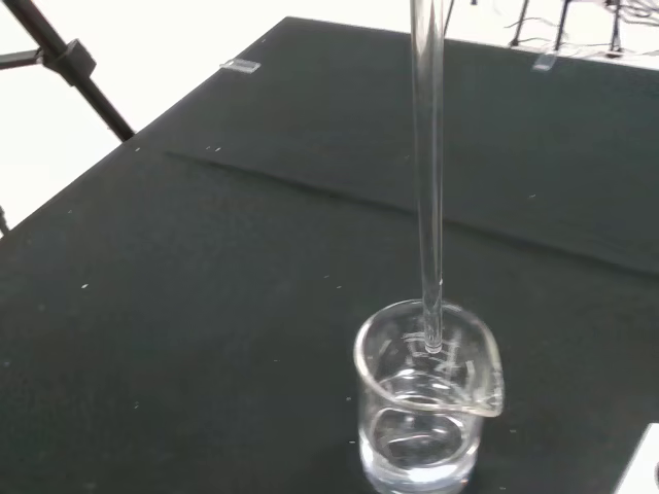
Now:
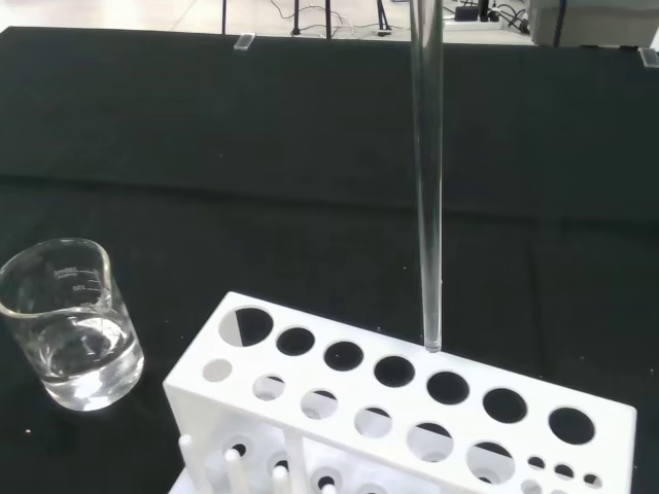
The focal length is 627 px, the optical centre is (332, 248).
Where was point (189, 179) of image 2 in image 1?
[498, 221]
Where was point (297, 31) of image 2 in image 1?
[515, 42]
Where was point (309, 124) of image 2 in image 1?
[638, 172]
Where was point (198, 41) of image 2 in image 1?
[489, 55]
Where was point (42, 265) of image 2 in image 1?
[397, 324]
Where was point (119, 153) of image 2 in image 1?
[414, 176]
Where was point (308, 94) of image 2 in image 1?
[631, 134]
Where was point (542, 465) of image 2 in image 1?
out of view
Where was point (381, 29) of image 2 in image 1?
[611, 50]
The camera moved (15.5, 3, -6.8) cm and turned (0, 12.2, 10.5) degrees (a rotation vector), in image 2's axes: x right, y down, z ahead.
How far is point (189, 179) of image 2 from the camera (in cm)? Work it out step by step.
Match in image 1: (498, 221)
Lens distortion: small
Without the rotation = (498, 221) rotated by (0, -12.2, -10.5) degrees = (354, 205)
Disparity in x = 354 - 189 = 165 px
Pixels from centre = 354 - 332 = 22 px
Depth = (focal length · move right - pixels from centre · move ahead) / disparity = (627 · 15.5 - 22 · (-6.8)) / 165 = (9718.5 - (-149.6)) / 165 = 9868.1 / 165 = 59.8 cm
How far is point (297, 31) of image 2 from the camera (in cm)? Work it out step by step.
Match in image 1: (515, 42)
Lens distortion: small
Without the rotation = (515, 42) rotated by (0, -12.2, -10.5) degrees = (339, 32)
Disparity in x = 339 - 297 = 42 px
Pixels from centre = 339 - 332 = 7 px
Depth = (focal length · move right - pixels from centre · move ahead) / disparity = (627 · 15.5 - 7 · (-6.8)) / 42 = (9718.5 - (-47.6)) / 42 = 9766.1 / 42 = 232.5 cm
